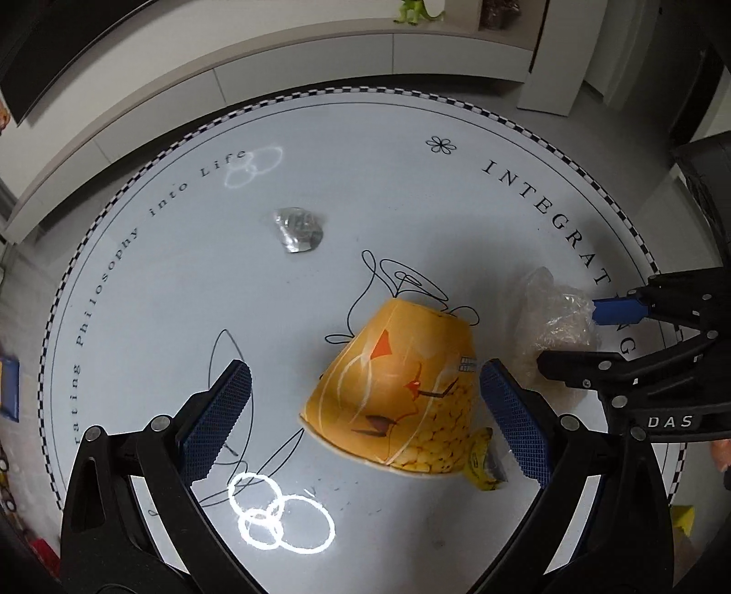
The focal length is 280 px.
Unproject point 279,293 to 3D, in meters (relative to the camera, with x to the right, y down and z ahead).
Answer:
(-0.060, 0.001, 0.189)

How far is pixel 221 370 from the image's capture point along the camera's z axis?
0.547ft

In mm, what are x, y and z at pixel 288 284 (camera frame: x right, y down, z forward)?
(-54, -5, 191)

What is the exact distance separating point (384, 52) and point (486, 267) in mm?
980

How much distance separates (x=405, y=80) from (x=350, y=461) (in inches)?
56.84

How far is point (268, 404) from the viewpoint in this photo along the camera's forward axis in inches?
6.22

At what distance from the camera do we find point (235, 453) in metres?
0.143

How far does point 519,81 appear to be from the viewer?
0.854m

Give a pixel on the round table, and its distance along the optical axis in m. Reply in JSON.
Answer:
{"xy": [411, 151], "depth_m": 0.243}

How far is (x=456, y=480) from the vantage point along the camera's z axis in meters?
0.134

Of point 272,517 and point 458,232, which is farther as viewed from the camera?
point 458,232

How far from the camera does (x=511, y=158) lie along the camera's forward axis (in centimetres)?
23.7

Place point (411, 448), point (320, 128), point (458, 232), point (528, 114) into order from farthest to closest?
point (528, 114) > point (320, 128) > point (458, 232) > point (411, 448)

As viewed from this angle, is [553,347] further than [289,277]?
No

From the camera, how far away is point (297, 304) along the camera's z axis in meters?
0.185

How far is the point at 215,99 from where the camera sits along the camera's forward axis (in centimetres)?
73.8

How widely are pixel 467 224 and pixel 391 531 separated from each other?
0.728 feet

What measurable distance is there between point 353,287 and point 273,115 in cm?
25.7
